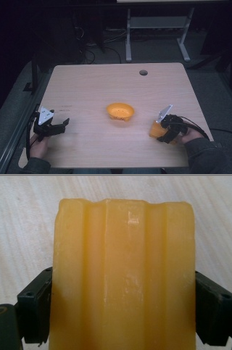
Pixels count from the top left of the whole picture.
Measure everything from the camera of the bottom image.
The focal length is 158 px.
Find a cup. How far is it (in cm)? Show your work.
Pixel: (122, 281)
Opposite edges: (52, 274), (194, 274)
Apparent span = 194 - 52 = 142 px
Real span ≈ 6.8 cm
Depth = focal length * real span / apparent span = 158 * 6.8 / 142 = 7.6 cm
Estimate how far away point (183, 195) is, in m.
0.113
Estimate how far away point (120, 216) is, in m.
0.073
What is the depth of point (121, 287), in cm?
7.2
